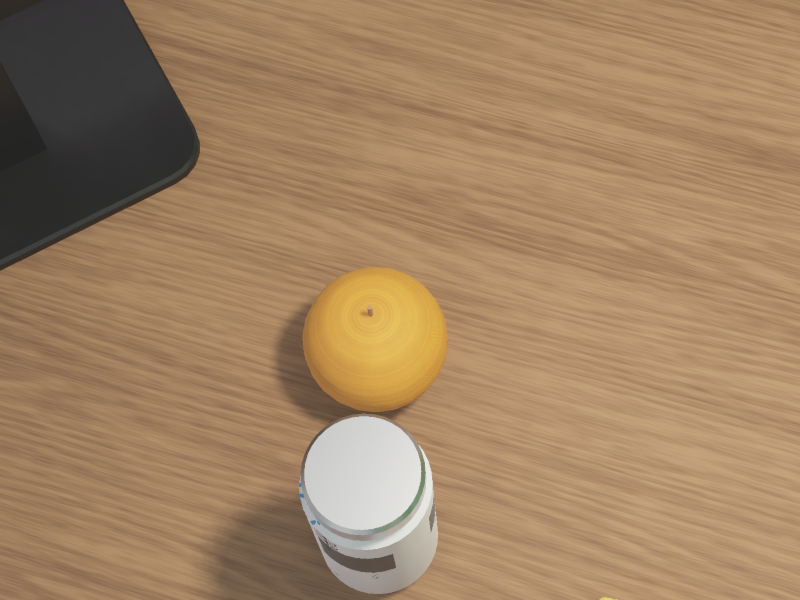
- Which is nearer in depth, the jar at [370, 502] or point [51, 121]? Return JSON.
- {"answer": "jar at [370, 502]"}
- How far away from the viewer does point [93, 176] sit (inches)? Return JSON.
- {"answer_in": 35.3}
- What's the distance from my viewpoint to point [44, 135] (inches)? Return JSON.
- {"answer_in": 35.7}
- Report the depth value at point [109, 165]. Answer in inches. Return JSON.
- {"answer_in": 35.4}
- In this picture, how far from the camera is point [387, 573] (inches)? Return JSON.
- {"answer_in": 29.8}
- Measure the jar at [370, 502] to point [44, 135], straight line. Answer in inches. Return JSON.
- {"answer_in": 13.7}
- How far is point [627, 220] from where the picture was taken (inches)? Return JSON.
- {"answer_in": 34.6}
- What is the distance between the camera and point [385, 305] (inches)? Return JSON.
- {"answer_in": 31.1}
